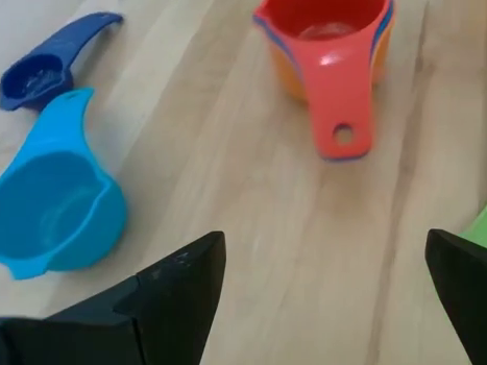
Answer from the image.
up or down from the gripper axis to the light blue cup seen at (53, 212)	down
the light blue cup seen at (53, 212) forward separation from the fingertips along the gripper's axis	10 centimetres
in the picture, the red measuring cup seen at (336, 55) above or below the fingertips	above
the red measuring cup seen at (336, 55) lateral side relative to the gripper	right
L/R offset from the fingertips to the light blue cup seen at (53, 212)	left 17 centimetres
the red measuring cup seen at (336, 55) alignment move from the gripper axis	right 1 centimetre, up 6 centimetres
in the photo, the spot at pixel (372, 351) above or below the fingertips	below
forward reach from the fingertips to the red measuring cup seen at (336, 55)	11 centimetres
